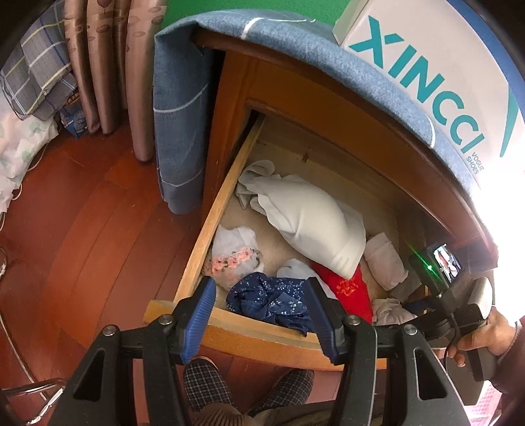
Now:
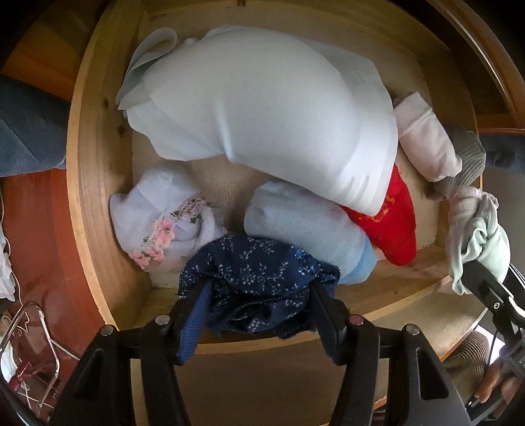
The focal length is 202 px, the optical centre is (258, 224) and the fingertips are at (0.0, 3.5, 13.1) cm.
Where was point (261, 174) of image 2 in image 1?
[292, 253]
